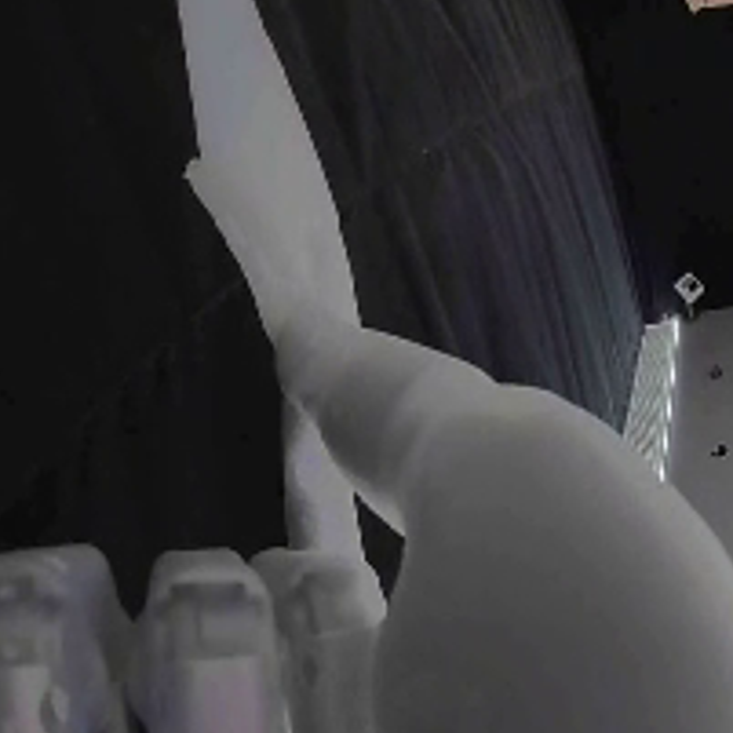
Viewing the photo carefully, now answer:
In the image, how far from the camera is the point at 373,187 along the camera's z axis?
101.0cm

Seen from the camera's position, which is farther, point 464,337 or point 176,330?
point 464,337

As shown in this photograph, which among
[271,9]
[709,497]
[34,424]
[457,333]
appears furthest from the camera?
[709,497]

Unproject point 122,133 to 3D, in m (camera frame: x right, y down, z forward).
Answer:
(-0.318, -0.257, 0.597)

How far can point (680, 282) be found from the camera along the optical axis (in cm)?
263.6

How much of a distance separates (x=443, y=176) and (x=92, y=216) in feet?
2.837

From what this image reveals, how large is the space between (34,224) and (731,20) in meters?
3.036

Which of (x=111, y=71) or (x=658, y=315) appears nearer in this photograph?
(x=111, y=71)

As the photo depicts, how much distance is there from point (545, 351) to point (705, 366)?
1.398 metres

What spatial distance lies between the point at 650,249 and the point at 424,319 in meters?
2.292

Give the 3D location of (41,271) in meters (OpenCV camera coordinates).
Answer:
(-0.372, -0.104, 0.507)

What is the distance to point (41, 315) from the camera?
0.503 metres

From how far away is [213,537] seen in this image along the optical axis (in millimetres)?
636

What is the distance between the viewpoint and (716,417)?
193.9 centimetres

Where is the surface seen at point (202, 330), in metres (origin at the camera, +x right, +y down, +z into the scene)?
(-0.227, -0.046, 0.671)

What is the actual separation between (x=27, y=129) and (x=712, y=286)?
3.219 meters

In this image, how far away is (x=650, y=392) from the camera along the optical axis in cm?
228.0

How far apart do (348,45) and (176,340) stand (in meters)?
0.666

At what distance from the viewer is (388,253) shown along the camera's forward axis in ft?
3.350

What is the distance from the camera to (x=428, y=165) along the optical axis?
1.168 meters

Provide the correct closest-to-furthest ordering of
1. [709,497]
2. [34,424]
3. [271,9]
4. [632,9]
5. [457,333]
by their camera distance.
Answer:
1. [34,424]
2. [271,9]
3. [457,333]
4. [709,497]
5. [632,9]

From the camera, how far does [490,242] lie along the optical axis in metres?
1.359

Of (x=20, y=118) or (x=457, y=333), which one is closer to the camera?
(x=20, y=118)
